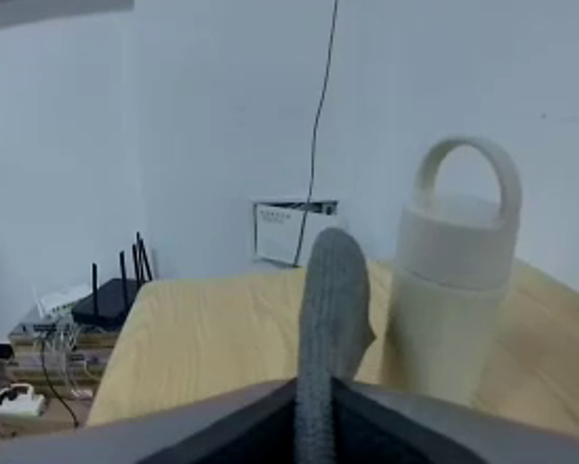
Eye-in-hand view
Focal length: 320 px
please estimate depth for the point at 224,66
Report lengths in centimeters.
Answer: Approximately 87.0 centimeters
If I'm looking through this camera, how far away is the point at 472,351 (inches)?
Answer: Approximately 5.5 inches
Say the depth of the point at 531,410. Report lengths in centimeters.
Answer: Approximately 20.6 centimeters
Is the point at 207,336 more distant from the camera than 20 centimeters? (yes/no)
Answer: Yes
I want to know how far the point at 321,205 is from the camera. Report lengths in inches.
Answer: Approximately 42.5 inches
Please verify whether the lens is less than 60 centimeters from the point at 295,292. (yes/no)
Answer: Yes
